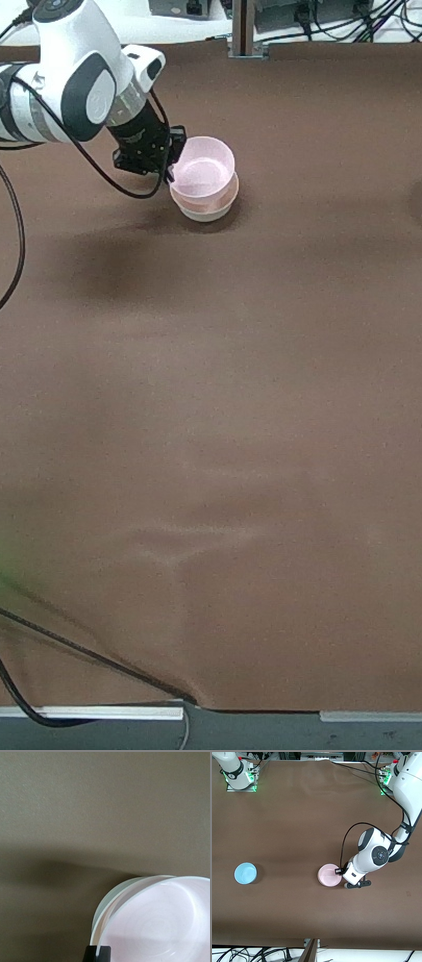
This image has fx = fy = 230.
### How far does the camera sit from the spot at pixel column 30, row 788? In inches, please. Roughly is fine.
8 in

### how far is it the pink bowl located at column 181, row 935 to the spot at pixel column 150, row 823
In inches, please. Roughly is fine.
4 in

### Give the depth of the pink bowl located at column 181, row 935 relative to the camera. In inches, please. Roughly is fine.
8 in

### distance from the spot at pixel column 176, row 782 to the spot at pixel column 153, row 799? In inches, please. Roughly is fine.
1 in

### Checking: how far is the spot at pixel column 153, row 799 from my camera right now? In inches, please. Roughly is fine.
9 in

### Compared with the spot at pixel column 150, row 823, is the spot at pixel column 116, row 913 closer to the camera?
yes

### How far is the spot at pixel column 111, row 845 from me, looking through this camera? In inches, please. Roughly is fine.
9 in

